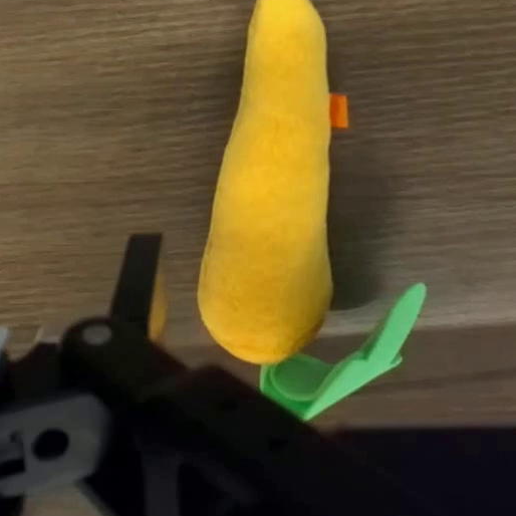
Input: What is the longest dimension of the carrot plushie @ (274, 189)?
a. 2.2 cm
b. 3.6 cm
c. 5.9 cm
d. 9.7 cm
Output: d
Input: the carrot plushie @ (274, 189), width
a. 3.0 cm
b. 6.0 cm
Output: a
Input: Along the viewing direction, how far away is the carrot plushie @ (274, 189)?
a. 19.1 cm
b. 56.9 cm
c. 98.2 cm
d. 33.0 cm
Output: a
